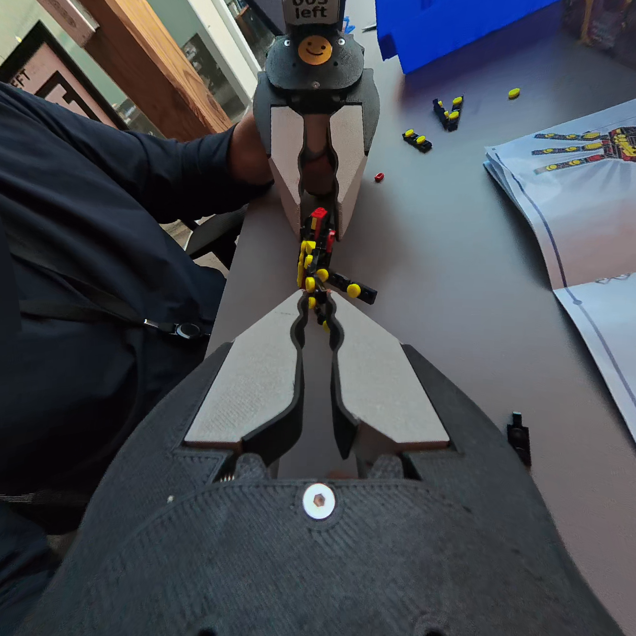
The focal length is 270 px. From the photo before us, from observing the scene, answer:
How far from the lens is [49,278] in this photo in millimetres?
254

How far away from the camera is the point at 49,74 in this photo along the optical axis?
63.8 cm

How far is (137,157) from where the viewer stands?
14.40 inches

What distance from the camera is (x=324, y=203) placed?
1.004ft

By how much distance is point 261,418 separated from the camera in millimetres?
69

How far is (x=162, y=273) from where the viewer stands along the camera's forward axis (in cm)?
33.3

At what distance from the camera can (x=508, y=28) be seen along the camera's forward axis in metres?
0.286

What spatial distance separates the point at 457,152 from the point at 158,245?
346 millimetres

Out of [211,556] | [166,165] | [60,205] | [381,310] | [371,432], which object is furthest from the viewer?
[166,165]

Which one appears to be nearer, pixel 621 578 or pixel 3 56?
pixel 621 578

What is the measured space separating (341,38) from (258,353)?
0.829 ft

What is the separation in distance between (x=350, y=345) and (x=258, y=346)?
32 millimetres

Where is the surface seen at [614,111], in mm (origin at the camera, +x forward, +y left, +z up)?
(174, -193, 134)

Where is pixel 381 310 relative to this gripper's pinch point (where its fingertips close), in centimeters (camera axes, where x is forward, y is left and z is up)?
(4.0, -4.6, -0.8)

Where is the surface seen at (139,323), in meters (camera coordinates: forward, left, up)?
(0.298, 0.199, -0.006)

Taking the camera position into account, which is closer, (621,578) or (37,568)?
(621,578)

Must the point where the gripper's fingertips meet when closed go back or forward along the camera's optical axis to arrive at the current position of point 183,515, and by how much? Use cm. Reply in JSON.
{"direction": "back", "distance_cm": 10.5}

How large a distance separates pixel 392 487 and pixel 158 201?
1.527ft

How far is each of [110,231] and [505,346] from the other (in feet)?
1.244

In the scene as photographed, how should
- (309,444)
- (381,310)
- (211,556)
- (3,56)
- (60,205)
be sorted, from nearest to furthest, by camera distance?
(211,556) < (309,444) < (381,310) < (60,205) < (3,56)

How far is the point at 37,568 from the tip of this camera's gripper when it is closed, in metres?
0.323

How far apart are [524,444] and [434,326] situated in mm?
73

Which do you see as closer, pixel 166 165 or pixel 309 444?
pixel 309 444

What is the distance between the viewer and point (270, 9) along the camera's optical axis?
818 millimetres

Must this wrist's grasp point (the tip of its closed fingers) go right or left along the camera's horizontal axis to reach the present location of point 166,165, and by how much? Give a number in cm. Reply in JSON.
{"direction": "left", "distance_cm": 21.3}

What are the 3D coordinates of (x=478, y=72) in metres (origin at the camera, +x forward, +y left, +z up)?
(0.274, -0.165, 0.252)

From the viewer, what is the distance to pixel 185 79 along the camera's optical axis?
34.07 inches
